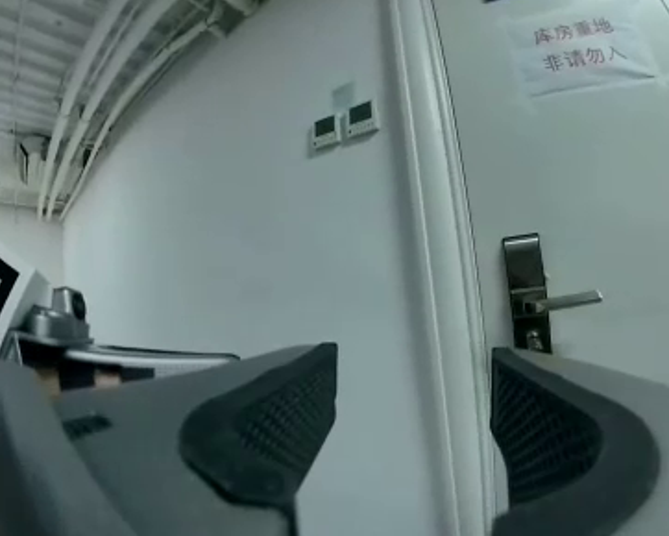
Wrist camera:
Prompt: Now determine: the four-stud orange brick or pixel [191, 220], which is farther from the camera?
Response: I don't see the four-stud orange brick anywhere in the frame.

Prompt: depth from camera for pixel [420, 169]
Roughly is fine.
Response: about 52cm

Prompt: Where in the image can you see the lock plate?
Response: [522, 263]

